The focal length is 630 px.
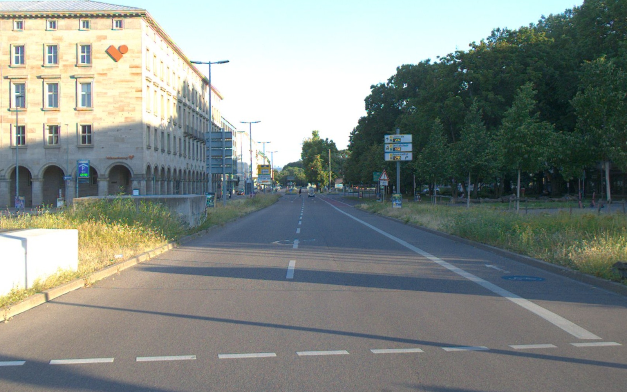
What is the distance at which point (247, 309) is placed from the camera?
814 cm

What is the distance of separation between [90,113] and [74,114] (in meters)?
1.75

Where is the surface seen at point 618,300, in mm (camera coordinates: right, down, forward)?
(4440, 1441, 9374)

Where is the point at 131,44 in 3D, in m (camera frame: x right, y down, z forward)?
(-19.69, -15.51, 67.31)

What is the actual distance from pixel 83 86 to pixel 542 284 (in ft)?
210

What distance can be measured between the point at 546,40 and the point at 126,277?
6421 cm

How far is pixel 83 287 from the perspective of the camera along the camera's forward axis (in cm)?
919

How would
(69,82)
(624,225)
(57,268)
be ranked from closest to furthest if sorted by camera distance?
(57,268) → (624,225) → (69,82)

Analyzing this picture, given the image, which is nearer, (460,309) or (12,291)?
(12,291)

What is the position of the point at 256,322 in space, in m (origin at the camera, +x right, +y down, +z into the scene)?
(-0.66, 1.39, 7.33)

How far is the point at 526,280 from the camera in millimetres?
11343

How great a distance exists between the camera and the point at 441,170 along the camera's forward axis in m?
47.0

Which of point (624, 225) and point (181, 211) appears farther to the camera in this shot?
point (181, 211)

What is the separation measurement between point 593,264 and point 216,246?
32.6 feet

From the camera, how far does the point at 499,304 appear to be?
28.8 feet

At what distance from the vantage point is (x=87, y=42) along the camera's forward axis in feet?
220

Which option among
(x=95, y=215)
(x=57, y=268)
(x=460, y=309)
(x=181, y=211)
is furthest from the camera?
(x=181, y=211)

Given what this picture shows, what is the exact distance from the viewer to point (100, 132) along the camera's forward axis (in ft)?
221

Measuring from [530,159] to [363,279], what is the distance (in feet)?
65.3

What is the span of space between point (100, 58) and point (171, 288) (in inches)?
2476

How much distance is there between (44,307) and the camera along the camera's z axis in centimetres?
781

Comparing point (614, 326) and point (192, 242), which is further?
point (192, 242)

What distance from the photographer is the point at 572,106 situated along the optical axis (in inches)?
817
